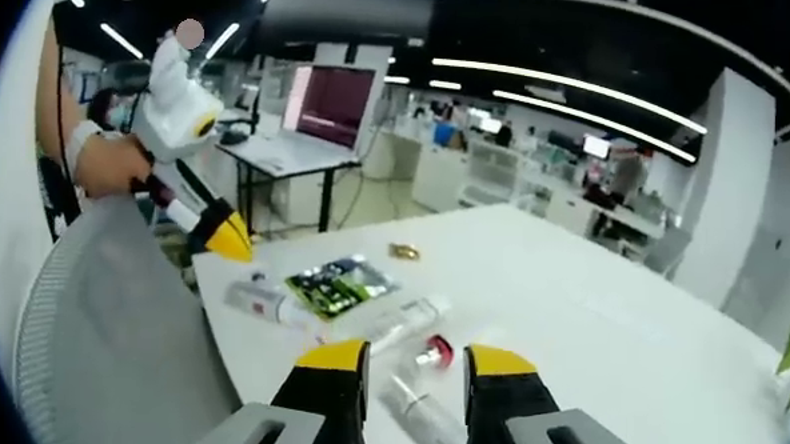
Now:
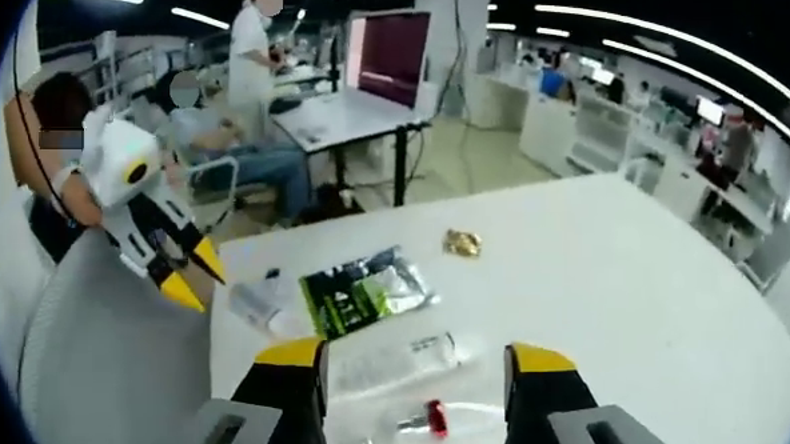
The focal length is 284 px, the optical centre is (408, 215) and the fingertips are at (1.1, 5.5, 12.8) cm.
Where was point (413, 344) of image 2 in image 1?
[401, 307]
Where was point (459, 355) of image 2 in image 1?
[437, 308]
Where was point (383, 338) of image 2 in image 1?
[374, 308]
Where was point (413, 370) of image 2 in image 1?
[409, 322]
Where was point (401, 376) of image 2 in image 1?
[402, 328]
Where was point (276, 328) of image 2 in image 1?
[287, 310]
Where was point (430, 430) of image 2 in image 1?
[440, 356]
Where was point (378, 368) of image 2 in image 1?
[382, 325]
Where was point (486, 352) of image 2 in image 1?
[452, 307]
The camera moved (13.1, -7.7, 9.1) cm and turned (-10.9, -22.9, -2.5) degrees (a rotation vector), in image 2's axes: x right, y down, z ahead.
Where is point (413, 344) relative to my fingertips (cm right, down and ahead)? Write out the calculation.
Match in image 1: (401, 307)
Lens distortion: small
With the camera's turn undone = (401, 307) rotated by (10.9, 22.9, 2.5) degrees = (515, 256)
Parallax in x = 515 − 413 = 102 px
Pixels from centre = 515 − 408 = 107 px
Depth = (focal length × move right − pixels from centre × move ahead) / parallax = (284 × 13.1 − 107 × 9.1) / 102 = (3720.4 − 973.7) / 102 = 2746.7 / 102 = 26.9 cm
Right of the camera ≈ 0.4 cm
Down from the camera ≈ 13.3 cm
From the fingertips = (right, down, depth) − fingertips = (0.4, 13.3, 26.9) − (1.1, 5.5, 12.8) = (-0.7, 7.8, 14.1) cm
If I closed now, would that point be between the fingertips? no
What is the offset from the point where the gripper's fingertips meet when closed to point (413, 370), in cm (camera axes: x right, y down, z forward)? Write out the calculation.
Match in image 1: (409, 322)
Lens distortion: noticeable, but triangulation still works here
With the camera's turn undone = (409, 322) rotated by (10.9, 22.9, 2.5) degrees = (522, 272)
Parallax in x = 522 − 413 = 109 px
Pixels from centre = 522 − 408 = 114 px
Depth = (focal length × move right − pixels from centre × move ahead) / parallax = (284 × 13.1 − 114 × 9.1) / 109 = (3720.4 − 1037.4) / 109 = 2683 / 109 = 24.6 cm
Right of the camera ≈ 0.5 cm
Down from the camera ≈ 15.0 cm
From the fingertips = (right, down, depth) − fingertips = (0.5, 15.0, 24.6) − (1.1, 5.5, 12.8) = (-0.6, 9.5, 11.8) cm
If I closed now, would that point be between the fingertips? no
